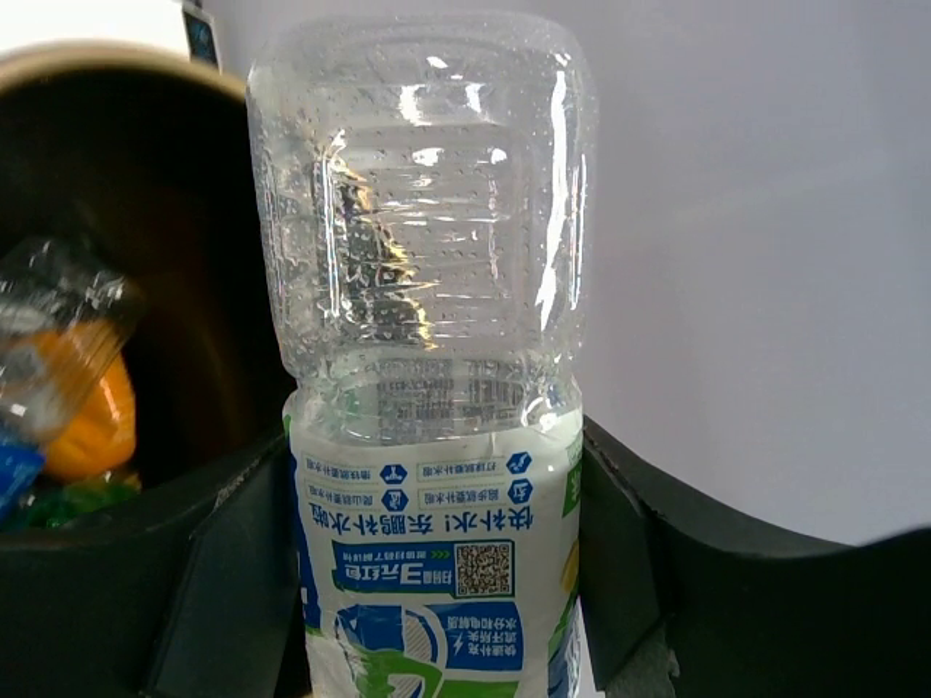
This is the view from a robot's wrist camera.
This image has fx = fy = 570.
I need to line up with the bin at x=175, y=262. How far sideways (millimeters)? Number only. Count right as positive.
-138

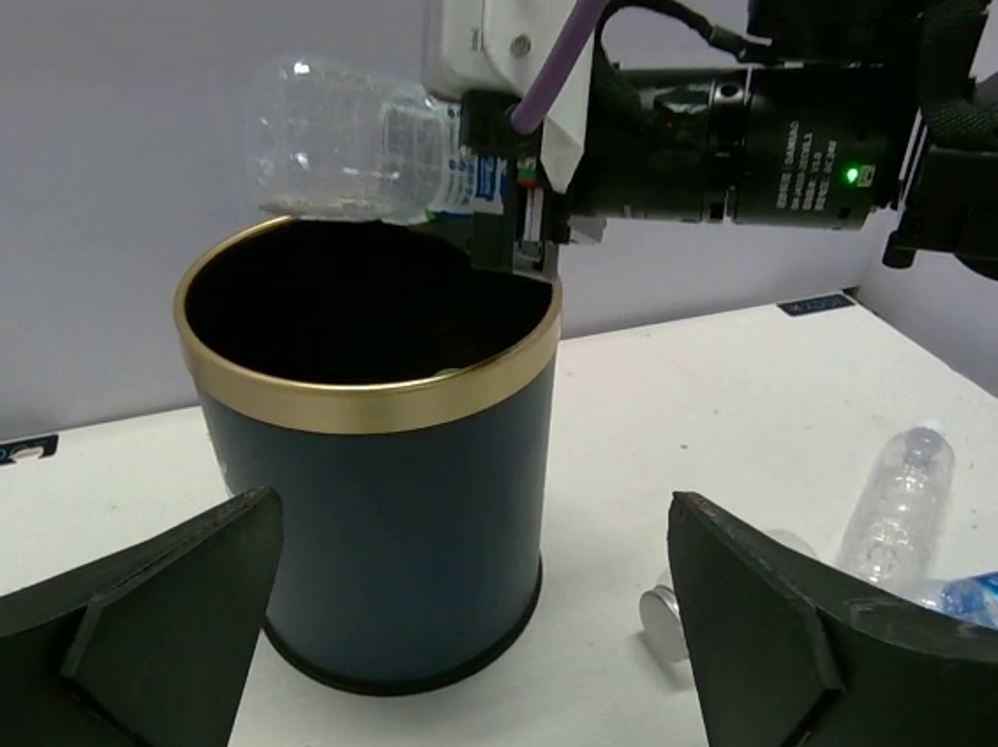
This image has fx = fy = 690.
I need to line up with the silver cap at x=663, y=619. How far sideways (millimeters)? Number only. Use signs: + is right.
122

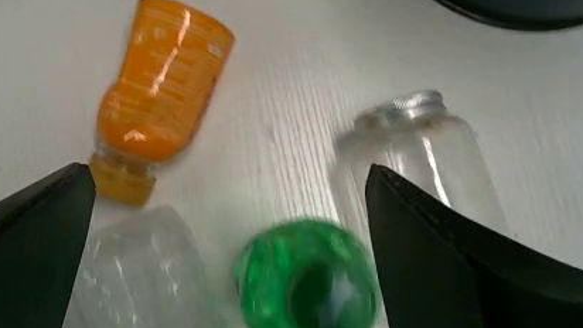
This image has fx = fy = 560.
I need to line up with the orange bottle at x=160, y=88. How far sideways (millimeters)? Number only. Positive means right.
-45

